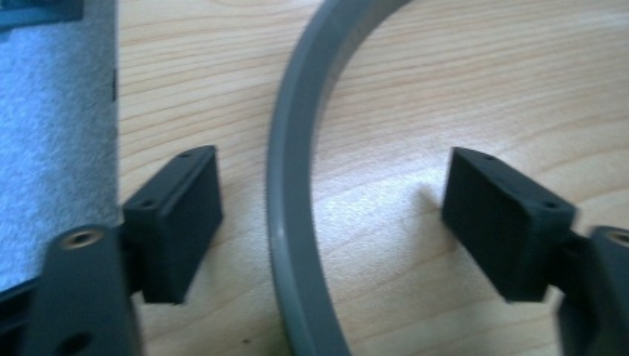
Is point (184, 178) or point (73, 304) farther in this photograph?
point (184, 178)

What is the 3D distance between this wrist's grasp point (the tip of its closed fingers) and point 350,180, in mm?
9

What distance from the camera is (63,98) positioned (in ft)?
2.79

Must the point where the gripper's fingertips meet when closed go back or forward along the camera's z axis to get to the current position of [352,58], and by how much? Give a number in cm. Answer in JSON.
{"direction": "forward", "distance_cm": 2.1}

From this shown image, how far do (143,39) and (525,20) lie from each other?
163mm

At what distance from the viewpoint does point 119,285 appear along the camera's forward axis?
0.176 ft

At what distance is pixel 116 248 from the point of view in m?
0.06

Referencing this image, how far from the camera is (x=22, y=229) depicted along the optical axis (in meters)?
0.72

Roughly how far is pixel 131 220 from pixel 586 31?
0.605 feet

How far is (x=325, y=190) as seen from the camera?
0.11 meters

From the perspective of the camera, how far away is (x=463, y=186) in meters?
0.08

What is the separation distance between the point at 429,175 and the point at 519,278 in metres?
0.05

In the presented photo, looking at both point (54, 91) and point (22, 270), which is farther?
point (54, 91)

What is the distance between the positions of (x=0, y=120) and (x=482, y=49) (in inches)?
43.93

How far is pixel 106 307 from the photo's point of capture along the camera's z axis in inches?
1.96

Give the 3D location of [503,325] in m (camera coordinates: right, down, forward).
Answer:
(0.056, 0.043, 0.094)

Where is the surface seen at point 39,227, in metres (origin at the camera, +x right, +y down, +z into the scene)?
(-0.622, 0.112, 0.722)

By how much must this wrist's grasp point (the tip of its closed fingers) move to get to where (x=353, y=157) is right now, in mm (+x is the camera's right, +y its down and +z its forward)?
(9, -2, 4)

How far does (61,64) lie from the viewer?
35.07 inches

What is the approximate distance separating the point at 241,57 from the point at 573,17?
0.14m

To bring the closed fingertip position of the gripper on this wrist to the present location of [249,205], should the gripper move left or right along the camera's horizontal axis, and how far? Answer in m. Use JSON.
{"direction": "left", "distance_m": 0.026}

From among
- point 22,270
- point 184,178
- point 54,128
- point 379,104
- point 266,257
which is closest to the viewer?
point 184,178

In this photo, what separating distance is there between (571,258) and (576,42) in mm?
119

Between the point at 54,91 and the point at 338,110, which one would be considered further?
the point at 54,91

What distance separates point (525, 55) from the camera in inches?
5.18

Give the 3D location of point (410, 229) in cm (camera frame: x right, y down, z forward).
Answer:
(3.1, 1.6, 10.4)

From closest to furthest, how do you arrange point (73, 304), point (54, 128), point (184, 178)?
point (73, 304)
point (184, 178)
point (54, 128)
